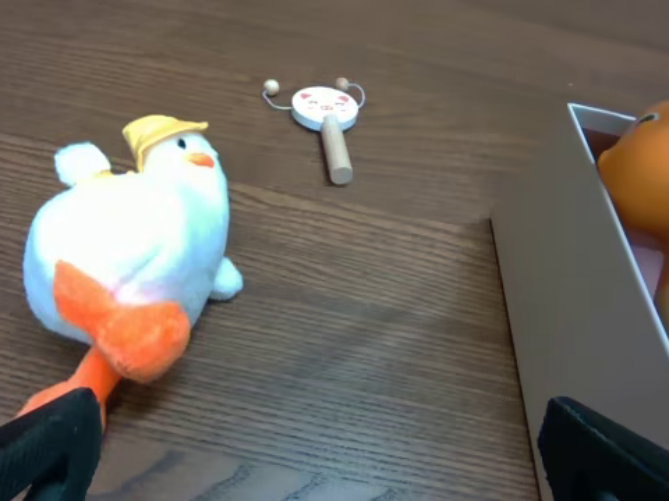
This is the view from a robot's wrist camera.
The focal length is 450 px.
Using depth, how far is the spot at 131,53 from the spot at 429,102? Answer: 24.5 cm
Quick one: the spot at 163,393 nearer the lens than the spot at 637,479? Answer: no
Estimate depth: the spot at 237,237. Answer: 26.3 cm
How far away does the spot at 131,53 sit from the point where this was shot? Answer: 35.3 cm
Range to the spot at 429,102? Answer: 38.5 cm
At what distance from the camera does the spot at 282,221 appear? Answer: 27.6 cm
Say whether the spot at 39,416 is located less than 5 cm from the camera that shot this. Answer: no
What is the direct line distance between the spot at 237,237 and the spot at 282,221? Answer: 2.9 cm
